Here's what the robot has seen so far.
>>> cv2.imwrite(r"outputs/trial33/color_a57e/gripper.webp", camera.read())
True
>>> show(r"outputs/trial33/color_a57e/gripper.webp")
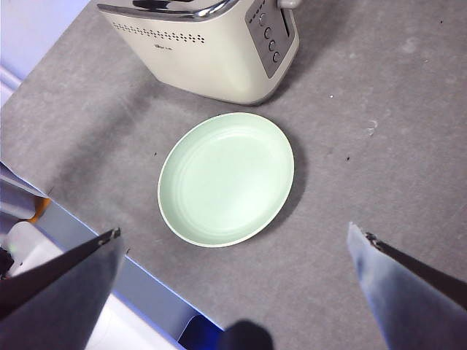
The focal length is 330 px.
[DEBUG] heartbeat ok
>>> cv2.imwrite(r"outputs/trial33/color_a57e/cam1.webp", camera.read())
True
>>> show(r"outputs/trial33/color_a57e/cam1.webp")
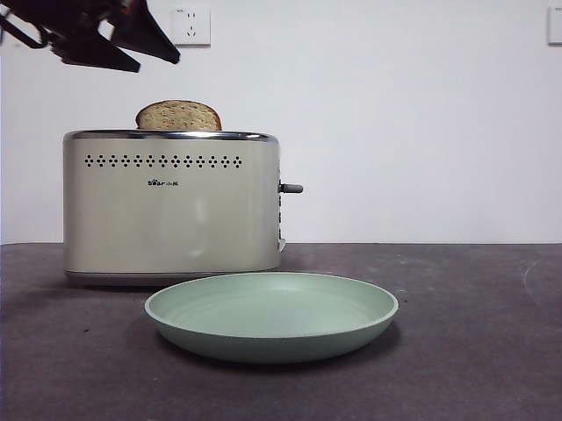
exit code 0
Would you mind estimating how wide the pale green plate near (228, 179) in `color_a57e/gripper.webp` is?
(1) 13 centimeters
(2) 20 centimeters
(2) 20 centimeters
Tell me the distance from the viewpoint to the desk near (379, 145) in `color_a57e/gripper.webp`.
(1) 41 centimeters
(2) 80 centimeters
(1) 41 centimeters
